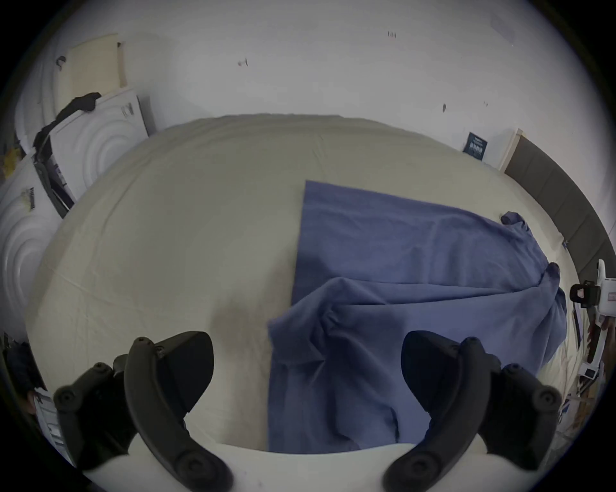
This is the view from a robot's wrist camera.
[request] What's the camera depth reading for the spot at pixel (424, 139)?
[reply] Approximately 57.3 centimeters.
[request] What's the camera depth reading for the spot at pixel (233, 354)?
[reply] Approximately 12.2 centimeters.
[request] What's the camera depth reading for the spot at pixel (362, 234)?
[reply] Approximately 19.8 centimeters.
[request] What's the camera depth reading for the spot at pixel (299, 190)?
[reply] Approximately 25.4 centimeters.
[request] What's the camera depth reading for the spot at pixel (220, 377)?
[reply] Approximately 10.8 centimeters.
